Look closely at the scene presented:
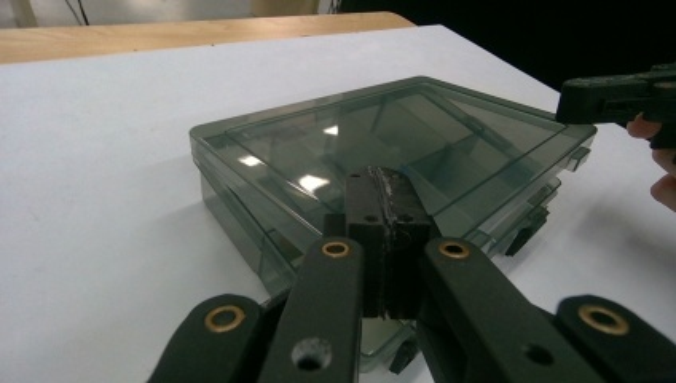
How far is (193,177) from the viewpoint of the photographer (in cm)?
21.3

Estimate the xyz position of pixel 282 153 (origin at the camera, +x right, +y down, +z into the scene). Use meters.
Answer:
(-0.029, -0.020, 0.184)

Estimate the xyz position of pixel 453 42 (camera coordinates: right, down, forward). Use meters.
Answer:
(0.174, -0.225, 0.519)

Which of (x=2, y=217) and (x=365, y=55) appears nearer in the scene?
(x=2, y=217)

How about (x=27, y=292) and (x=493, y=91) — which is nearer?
(x=27, y=292)

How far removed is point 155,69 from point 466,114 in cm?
25.1

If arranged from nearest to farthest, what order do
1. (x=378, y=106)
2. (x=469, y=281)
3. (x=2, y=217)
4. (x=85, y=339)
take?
(x=469, y=281), (x=85, y=339), (x=2, y=217), (x=378, y=106)

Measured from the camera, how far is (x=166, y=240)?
0.590 feet

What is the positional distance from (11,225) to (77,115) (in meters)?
0.091

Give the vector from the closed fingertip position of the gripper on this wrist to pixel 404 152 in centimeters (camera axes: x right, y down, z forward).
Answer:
(3.2, -3.2, 10.3)

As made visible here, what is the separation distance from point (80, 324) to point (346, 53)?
1.163 ft

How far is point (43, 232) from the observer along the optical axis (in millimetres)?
167

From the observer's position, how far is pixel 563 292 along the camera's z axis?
222mm

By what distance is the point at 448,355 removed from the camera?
6.6cm

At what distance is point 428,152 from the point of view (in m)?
0.219

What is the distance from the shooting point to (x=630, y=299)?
0.764ft

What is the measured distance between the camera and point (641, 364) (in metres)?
0.048

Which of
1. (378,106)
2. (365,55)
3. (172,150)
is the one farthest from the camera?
(365,55)

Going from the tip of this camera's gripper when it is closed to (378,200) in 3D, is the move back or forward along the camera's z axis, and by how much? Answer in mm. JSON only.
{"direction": "back", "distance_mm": 23}

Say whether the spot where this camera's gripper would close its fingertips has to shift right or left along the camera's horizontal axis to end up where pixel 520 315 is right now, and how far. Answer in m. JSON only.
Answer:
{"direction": "right", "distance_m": 0.019}

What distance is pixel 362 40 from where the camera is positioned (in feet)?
1.442

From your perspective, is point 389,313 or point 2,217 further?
point 2,217

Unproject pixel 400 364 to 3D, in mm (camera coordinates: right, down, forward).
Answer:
(27, 73, 146)

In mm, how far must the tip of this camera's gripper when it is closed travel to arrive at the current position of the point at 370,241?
34

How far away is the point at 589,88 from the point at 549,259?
0.115m

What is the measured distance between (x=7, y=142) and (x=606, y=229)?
42.4 centimetres

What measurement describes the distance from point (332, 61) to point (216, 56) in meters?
0.122
